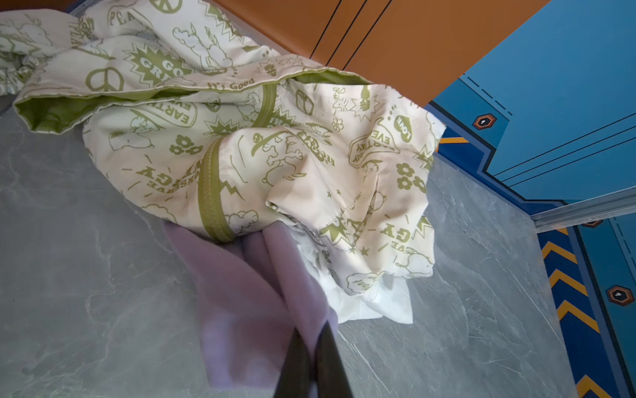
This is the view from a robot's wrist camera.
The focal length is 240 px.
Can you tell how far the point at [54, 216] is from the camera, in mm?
Approximately 246 mm
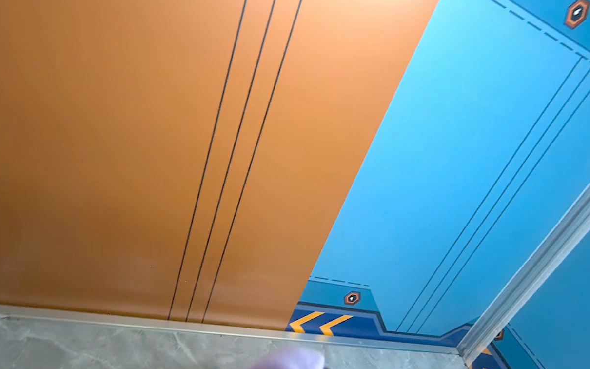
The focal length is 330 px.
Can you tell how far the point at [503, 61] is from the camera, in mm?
Approximately 576 mm
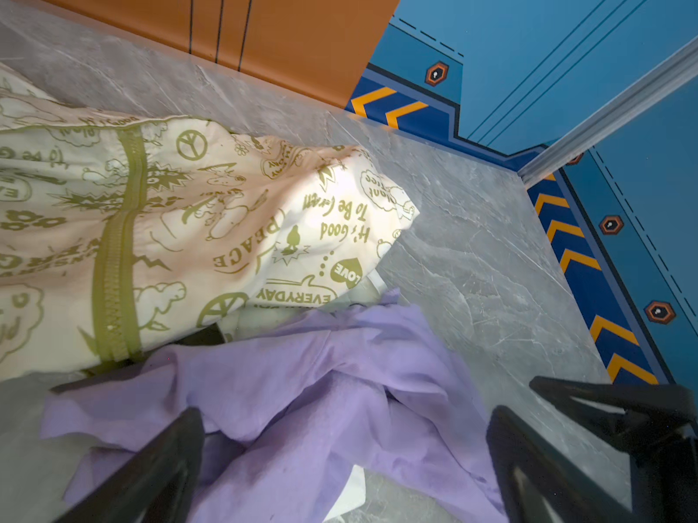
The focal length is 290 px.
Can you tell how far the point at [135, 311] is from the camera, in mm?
Approximately 148 mm
